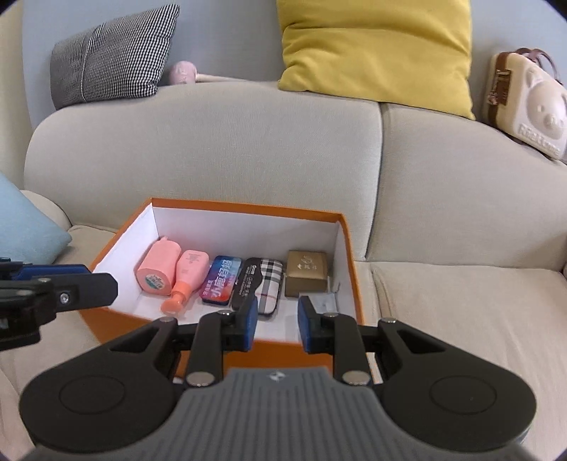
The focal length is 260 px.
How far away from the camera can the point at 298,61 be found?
1.358 feet

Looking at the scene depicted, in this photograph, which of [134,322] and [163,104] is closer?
[134,322]

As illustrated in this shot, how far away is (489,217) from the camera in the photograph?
1.433 feet

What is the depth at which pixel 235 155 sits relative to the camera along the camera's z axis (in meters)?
0.450

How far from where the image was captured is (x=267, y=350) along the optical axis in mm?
201

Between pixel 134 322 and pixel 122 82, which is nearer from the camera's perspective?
pixel 134 322

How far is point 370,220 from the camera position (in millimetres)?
475

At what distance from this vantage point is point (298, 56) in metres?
0.417

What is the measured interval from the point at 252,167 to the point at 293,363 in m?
0.346

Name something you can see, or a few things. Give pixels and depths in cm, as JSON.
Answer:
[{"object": "houndstooth cushion", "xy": [113, 57], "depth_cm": 39.4}, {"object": "pink jar", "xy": [158, 268], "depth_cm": 34.8}, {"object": "gold box", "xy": [307, 271], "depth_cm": 37.1}, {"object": "pink bottle", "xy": [188, 275], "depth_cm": 36.2}, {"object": "yellow cushion", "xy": [376, 50], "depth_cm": 37.6}, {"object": "orange box", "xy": [248, 206], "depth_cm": 36.5}]

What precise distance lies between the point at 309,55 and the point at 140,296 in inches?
19.97

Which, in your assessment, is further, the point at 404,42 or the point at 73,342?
the point at 404,42

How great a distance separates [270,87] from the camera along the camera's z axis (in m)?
0.442

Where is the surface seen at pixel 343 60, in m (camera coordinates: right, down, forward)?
(0.111, -0.331, 0.392)

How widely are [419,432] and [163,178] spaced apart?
1.743 ft

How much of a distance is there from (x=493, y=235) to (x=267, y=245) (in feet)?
1.599

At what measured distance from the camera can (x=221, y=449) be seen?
37mm

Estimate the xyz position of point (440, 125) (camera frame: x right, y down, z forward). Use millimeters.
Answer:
(306, -228, 412)
